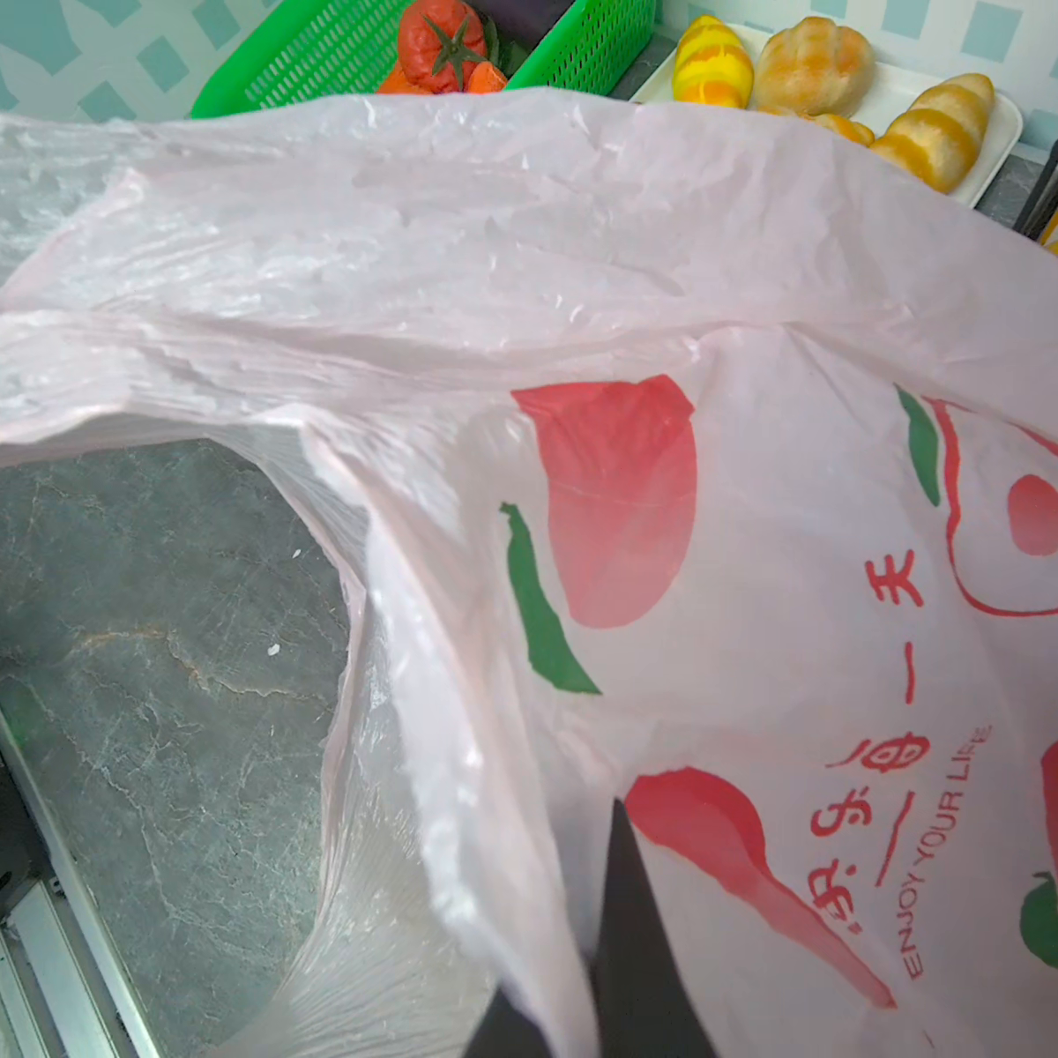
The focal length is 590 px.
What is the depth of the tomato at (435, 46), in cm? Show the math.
Actual span ≈ 6.9 cm
Edges: (398, 46), (484, 46)
Span in the image = 484 − 398 = 86 px
Depth = focal length × actual span / span in the image = 590 × 6.9 / 86 = 47.3 cm
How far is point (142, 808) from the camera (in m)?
0.351
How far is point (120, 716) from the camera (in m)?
0.377
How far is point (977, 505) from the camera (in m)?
0.170
